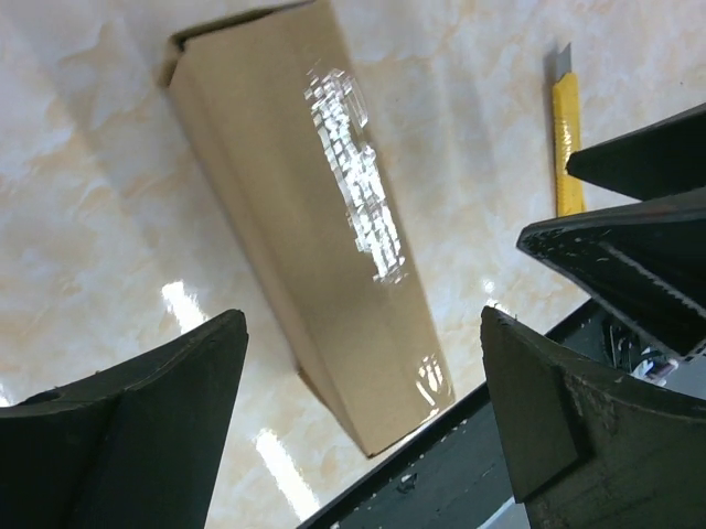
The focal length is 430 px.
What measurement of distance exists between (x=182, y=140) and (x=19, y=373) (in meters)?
0.13

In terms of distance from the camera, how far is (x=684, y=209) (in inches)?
5.61

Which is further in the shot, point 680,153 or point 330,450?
point 330,450

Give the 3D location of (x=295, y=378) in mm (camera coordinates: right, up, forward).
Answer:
(-40, -71, 270)

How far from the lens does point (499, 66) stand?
0.29 metres

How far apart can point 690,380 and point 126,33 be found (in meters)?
0.68

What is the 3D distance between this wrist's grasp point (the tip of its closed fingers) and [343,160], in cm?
5.7

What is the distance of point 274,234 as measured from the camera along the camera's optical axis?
0.15m

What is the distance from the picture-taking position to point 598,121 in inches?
14.14

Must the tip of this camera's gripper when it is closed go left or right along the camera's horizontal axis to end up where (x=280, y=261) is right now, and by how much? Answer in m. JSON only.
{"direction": "left", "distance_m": 0.028}

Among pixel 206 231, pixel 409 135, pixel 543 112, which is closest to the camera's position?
pixel 206 231

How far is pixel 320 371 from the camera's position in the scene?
179mm

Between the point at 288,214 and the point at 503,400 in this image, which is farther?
the point at 288,214

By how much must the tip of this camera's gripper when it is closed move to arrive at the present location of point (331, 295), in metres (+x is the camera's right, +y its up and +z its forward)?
(-0.011, 0.008, 0.014)

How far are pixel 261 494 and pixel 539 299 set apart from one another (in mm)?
268

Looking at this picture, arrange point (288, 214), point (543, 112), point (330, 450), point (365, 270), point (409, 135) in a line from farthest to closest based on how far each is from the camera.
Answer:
point (543, 112)
point (330, 450)
point (409, 135)
point (365, 270)
point (288, 214)

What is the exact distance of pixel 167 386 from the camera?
0.296 feet

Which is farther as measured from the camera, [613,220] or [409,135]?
[409,135]

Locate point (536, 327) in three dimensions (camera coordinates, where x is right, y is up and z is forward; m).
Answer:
(0.157, -0.055, 0.379)

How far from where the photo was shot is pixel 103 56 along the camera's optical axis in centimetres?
18.7

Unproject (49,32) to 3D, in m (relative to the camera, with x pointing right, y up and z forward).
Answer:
(-0.128, 0.096, 0.177)

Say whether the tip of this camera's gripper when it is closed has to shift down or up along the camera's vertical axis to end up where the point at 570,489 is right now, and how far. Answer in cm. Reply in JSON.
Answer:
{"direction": "down", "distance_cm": 2.5}

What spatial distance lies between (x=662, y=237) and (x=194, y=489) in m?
0.17

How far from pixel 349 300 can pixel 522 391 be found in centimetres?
7.6

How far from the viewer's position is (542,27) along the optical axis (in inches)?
12.06

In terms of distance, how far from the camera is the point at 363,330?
0.17 m

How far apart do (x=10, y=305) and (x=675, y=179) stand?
0.33m
